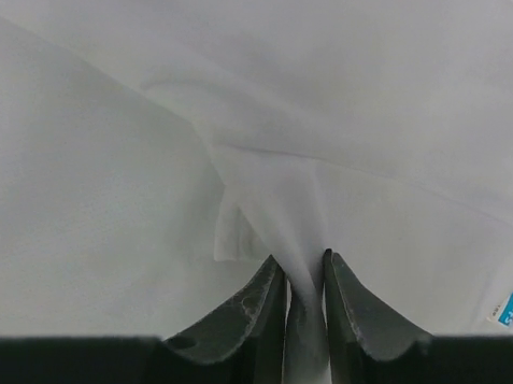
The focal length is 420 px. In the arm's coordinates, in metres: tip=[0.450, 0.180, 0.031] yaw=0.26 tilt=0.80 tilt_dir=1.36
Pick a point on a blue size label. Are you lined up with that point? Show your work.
Blue size label: at (509, 307)
Spot straight below the gripper: (304, 261)
Gap right in the image ≈ 0.129 m
Gap up in the image ≈ -0.049 m
Image right, in the arm's axes = (cos(yaw), sin(yaw)) = (cos(0.26), sin(0.26)) = (0.966, 0.257)
Image up, in the arm's axes = (-sin(yaw), cos(yaw)) = (-0.257, 0.966)
Move = gap right · image right + gap up · image up = 0.129 · (0.966, 0.257) + (-0.049) · (-0.257, 0.966) = (0.137, -0.014) m
New position = tip + move = (0.450, 0.180) + (0.137, -0.014) = (0.587, 0.166) m
Distance to move = √(0.137² + (-0.014)²) = 0.138 m
Lined up (within 0.02 m)? 0.138 ≥ 0.02, so no
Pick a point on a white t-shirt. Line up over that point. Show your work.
White t-shirt: at (398, 105)
Spot straight below the gripper: (304, 261)
Gap right in the image ≈ 0.049 m
Gap up in the image ≈ 0.055 m
Image right, in the arm's axes = (cos(yaw), sin(yaw)) = (cos(0.26), sin(0.26)) = (0.966, 0.257)
Image up, in the arm's axes = (-sin(yaw), cos(yaw)) = (-0.257, 0.966)
Move = gap right · image right + gap up · image up = 0.049 · (0.966, 0.257) + 0.055 · (-0.257, 0.966) = (0.033, 0.066) m
New position = tip + move = (0.450, 0.180) + (0.033, 0.066) = (0.483, 0.246) m
Distance to move = √(0.033² + 0.066²) = 0.074 m
Lined up already (within 0.02 m)? 0.074 ≥ 0.02, so no
